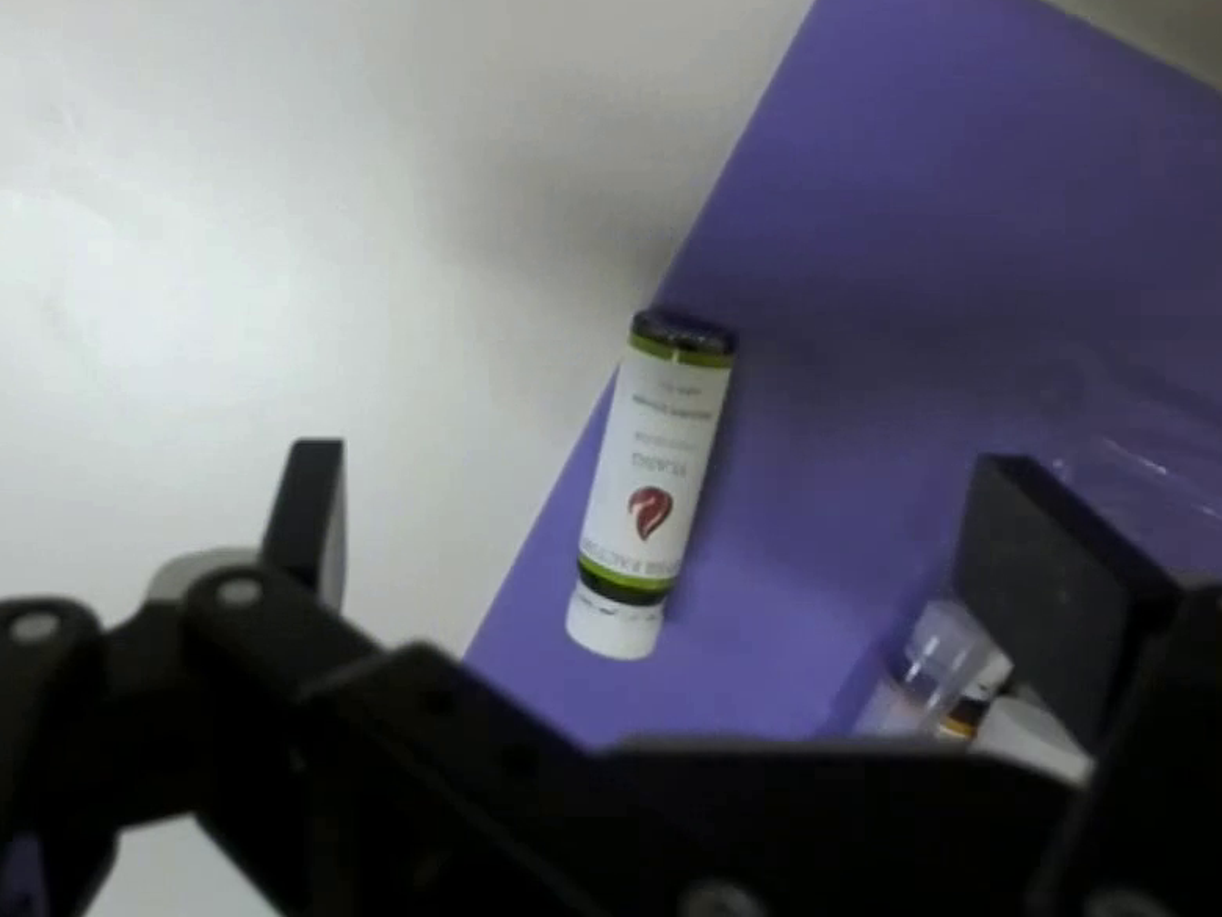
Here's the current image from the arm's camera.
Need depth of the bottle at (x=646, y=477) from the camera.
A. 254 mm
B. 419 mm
A
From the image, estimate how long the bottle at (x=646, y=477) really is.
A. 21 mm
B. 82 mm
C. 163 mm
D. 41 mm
B
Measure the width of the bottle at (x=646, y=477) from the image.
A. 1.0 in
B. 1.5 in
A
